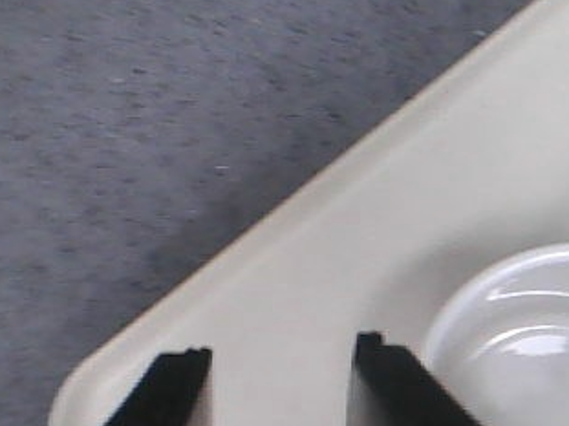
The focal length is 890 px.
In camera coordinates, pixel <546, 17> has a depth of 33.2 cm.
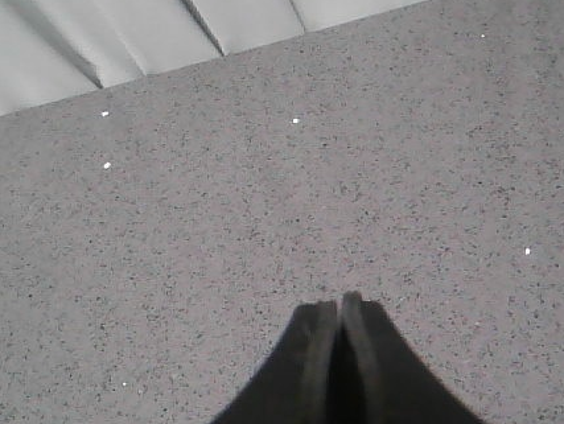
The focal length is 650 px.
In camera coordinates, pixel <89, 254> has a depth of 56.6 cm.
